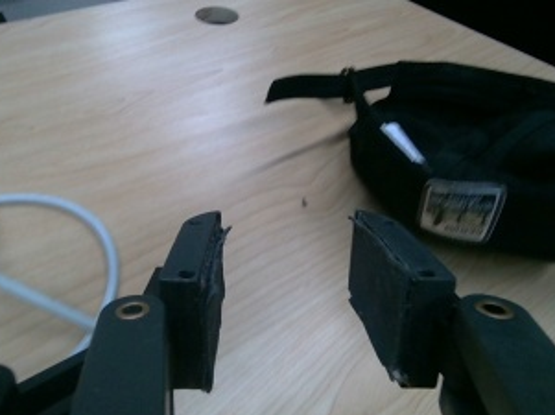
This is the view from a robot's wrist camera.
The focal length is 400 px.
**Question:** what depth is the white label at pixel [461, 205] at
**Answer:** 7.2in

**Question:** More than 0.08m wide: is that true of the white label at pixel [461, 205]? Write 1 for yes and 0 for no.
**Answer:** 0

